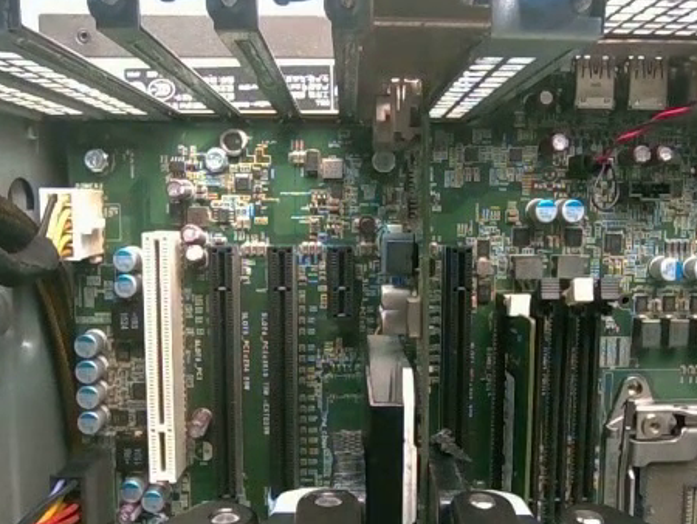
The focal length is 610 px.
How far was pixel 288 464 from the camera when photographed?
221mm

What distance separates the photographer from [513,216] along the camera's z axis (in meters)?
0.215

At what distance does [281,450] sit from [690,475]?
15.2 cm

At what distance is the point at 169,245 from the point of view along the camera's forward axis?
206 millimetres

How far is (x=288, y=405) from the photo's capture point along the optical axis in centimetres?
21.9

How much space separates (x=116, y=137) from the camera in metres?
0.214

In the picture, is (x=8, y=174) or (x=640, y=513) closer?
(x=8, y=174)

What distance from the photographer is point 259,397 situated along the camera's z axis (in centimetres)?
22.1

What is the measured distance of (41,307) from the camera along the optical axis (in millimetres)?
211

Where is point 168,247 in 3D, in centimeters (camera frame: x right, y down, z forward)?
(-6.0, -0.5, 20.5)

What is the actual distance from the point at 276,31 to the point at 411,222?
3.23 inches

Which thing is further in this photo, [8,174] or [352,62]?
[8,174]

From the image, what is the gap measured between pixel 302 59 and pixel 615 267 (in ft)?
0.440

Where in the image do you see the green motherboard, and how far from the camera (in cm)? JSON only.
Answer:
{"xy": [338, 241], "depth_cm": 21.7}

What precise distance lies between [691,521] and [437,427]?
10.5 centimetres

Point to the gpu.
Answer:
(391, 506)

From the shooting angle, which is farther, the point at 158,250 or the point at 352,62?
the point at 158,250

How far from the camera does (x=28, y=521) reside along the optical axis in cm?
18.6

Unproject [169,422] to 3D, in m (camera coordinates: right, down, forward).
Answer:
(-0.061, 0.054, 0.208)
